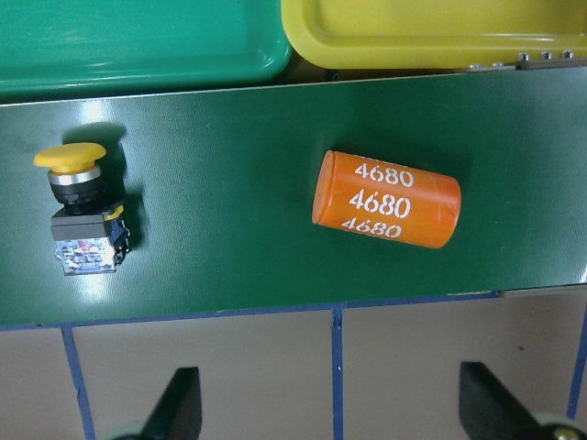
If this photo were printed as a transparency, would the yellow button at <70, 158> appear on the left or right when viewed face-down?
right

If a box is put right beside the yellow button at <70, 158> on its left-hand side in the picture, is it horizontally closer to the orange cylinder at <365, 196> than the yellow button at <70, 158> is?
no

